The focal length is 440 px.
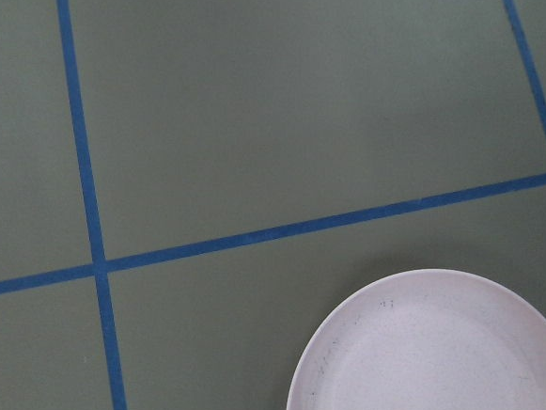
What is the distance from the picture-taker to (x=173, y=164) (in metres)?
0.367

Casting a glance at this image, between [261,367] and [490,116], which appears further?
[490,116]

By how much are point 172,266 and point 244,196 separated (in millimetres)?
83

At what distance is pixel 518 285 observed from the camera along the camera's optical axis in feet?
1.202

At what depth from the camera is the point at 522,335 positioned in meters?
0.348

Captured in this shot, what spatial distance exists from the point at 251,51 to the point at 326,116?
3.46 inches

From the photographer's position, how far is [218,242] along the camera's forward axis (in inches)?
14.16

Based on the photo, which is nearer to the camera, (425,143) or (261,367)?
(261,367)

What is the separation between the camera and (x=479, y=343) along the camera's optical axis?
35.4cm

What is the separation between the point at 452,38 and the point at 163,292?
1.111ft

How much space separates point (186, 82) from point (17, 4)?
0.542 feet

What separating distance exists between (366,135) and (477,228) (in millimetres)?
123

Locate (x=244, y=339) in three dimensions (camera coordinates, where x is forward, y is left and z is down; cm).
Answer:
(35.0, 2.3, 10.8)

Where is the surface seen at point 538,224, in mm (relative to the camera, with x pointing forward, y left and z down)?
(374, -229, 17)

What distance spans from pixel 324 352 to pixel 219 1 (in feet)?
1.028

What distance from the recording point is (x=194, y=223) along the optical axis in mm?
361

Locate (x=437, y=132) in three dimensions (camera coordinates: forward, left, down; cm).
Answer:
(38.2, -14.4, -6.4)

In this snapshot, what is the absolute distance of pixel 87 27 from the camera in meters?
0.381

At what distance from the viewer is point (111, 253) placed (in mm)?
354

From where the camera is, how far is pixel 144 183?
0.364 metres
